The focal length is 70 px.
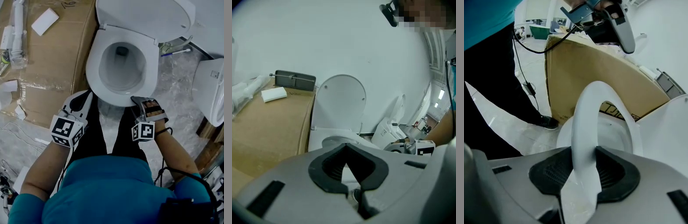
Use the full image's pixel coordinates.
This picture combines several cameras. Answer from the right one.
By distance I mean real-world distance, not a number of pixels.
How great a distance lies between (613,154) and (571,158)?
6.0 centimetres

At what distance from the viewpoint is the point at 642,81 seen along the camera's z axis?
20.4cm

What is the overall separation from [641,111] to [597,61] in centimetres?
35.0

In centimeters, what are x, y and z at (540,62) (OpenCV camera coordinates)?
(-68.6, -90.6, 117.7)

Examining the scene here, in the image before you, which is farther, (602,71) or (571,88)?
(571,88)

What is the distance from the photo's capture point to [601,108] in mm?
397

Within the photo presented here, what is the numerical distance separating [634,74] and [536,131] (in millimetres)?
792

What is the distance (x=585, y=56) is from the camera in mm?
213

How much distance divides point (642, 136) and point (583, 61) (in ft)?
1.518

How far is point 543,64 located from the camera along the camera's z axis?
1.153 metres

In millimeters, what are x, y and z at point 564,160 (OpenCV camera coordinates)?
(-16, 64, 90)

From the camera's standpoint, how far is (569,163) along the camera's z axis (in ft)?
0.327

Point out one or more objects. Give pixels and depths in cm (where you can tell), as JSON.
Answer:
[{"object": "seat ring", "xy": [594, 103]}, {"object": "bowl", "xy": [616, 133], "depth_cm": 40.1}]

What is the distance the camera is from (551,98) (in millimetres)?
460

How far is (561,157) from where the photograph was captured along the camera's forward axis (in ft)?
0.273

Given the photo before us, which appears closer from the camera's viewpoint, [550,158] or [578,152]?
[550,158]

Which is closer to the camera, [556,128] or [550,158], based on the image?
[550,158]

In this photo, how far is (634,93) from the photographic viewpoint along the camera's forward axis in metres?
0.257
